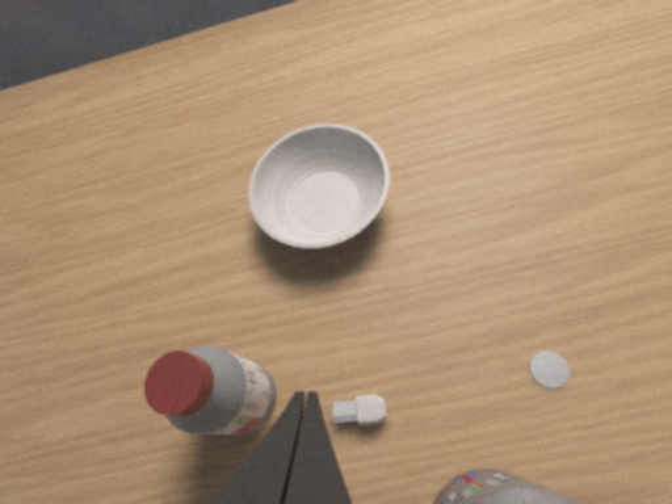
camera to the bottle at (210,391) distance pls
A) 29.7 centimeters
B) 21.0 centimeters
B) 21.0 centimeters
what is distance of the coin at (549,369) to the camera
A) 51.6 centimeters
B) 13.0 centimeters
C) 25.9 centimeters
C) 25.9 centimeters
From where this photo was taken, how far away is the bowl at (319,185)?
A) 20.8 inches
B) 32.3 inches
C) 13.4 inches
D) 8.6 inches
C) 13.4 inches
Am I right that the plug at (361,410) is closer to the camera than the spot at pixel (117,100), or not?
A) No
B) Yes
B) Yes
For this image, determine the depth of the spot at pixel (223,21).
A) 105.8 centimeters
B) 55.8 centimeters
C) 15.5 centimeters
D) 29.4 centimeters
B) 55.8 centimeters
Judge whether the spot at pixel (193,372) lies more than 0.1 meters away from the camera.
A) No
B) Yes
B) Yes
